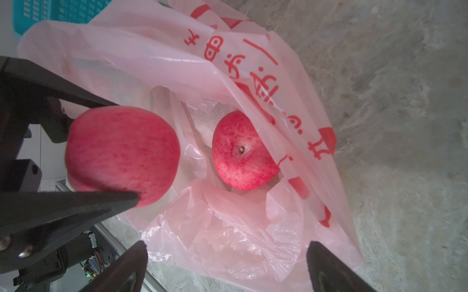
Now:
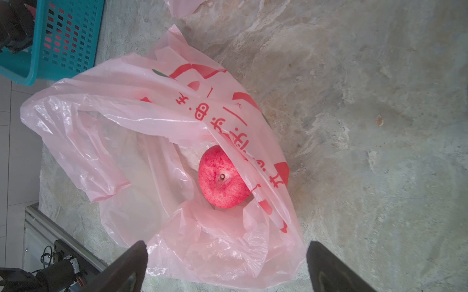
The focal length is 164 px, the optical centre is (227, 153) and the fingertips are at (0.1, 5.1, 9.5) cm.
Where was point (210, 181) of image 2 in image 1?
[226, 154]
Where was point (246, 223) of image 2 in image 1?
[270, 212]
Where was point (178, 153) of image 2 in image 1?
[192, 128]
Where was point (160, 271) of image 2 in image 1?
[162, 256]
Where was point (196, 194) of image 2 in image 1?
[209, 174]
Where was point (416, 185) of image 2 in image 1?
out of view
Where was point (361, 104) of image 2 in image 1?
[456, 48]
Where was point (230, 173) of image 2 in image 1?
[252, 144]
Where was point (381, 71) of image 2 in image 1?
out of view
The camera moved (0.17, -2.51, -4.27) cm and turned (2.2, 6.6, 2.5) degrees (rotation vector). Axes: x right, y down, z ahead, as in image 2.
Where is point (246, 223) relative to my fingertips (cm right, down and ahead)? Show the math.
Match in image 1: (270, 212)
Lens distortion: small
With the camera's turn undone = (270, 212) rotated by (-2.2, -6.6, -2.5) degrees = (253, 216)
Disparity in x = 253 - 246 = 7 px, too small to triangulate
Depth ≈ 19.1 cm
Right of the camera ≈ 2.2 cm
Down from the camera ≈ 7.7 cm
From the fingertips = (right, down, depth) - fingertips = (2.2, 7.7, 19.1) - (0.1, 5.1, 9.5) = (2.1, 2.6, 9.6) cm
Between the fingers? no
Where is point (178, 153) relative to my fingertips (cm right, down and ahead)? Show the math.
Match in image 1: (192, 128)
Lens distortion: small
With the camera's turn undone = (192, 128) rotated by (-2.2, -6.6, -2.5) degrees = (171, 136)
Disparity in y = 136 - 153 = -17 px
Pixels from centre = 136 - 153 = -17 px
Depth = (focal length × move down - pixels from centre × move ahead) / disparity = (164 × (-2.51) - (-17) × (-4.27)) / (-17) = (-411.64 - 72.59) / (-17) = -484.23 / (-17) = 28.5 cm
Right of the camera = (x - centre x) × depth / focal length = (178 - 227) × 28.5 / 164 = -8.5 cm
Down from the camera = (y - centre y) × depth / focal length = (153 - 153) × 28.5 / 164 = 0.0 cm
From the fingertips = (right, down, depth) - fingertips = (-8.5, 0.0, 28.5) - (0.1, 5.1, 9.5) = (-8.6, -5.1, 19.0) cm
Between the fingers? no
